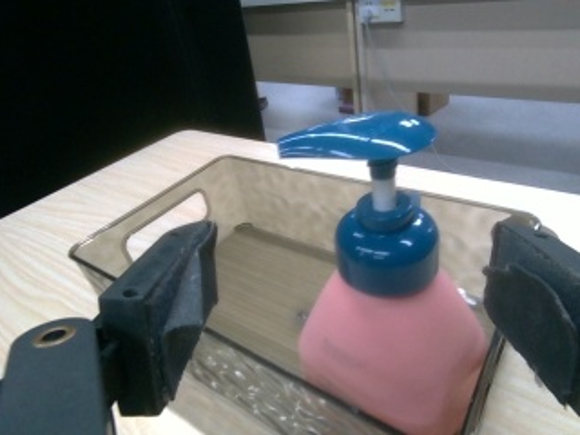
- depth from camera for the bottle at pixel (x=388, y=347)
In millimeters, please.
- 138 mm.
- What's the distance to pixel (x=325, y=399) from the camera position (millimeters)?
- 153 mm.
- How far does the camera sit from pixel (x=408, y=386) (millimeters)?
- 139 mm.
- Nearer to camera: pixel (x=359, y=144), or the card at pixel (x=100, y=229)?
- Can't see any card.
